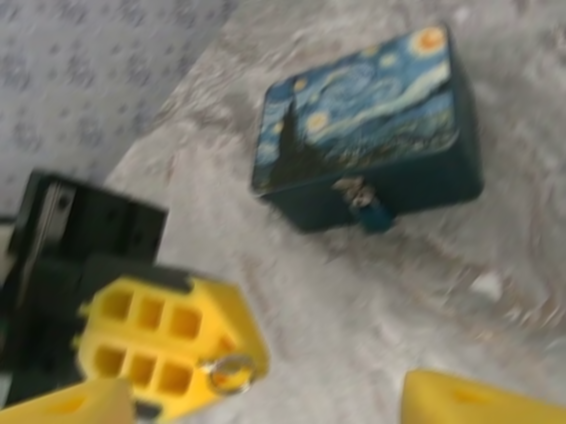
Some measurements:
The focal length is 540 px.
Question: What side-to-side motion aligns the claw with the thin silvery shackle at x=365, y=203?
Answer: 8.1cm to the right

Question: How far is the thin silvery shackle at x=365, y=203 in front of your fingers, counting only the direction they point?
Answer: 31.4cm

